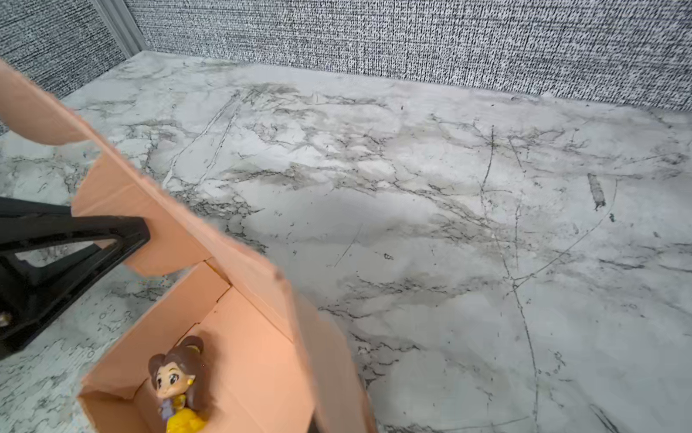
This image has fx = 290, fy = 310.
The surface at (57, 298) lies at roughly 13.6 cm from the camera.
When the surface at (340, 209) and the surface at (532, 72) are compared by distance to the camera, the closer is the surface at (340, 209).
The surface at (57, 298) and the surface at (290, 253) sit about 16.6 cm from each other.
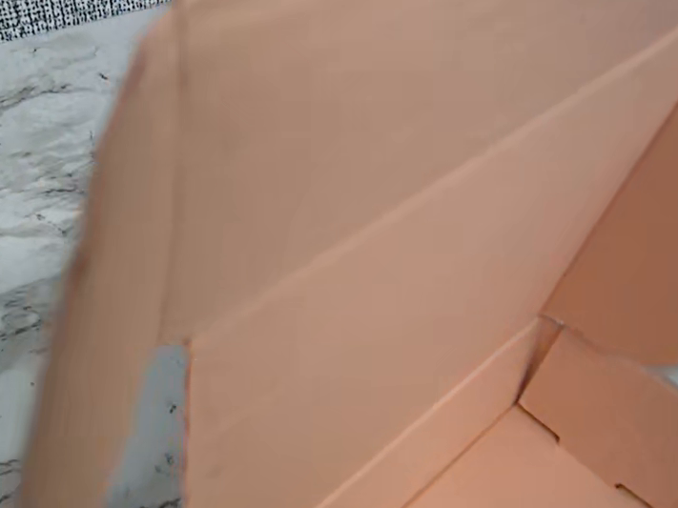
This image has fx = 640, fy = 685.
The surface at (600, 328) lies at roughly 20.1 cm from the camera.
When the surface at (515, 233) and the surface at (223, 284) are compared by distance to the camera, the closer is the surface at (223, 284).
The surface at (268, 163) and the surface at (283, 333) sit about 3.0 cm from each other.
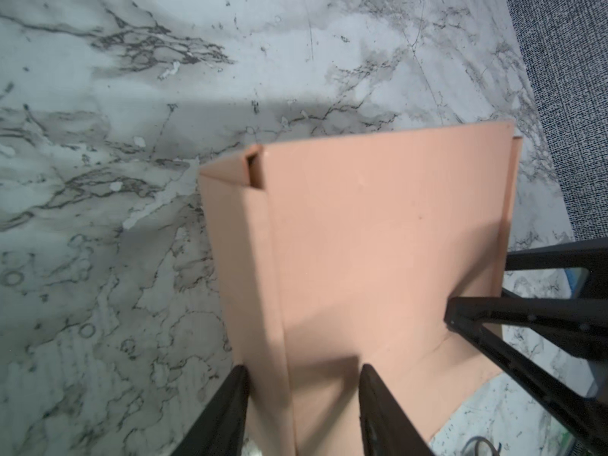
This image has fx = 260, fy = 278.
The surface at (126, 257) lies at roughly 10.9 cm from the camera.
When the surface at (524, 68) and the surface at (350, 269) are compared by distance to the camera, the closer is the surface at (350, 269).
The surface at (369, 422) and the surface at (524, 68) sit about 60.4 cm from each other.
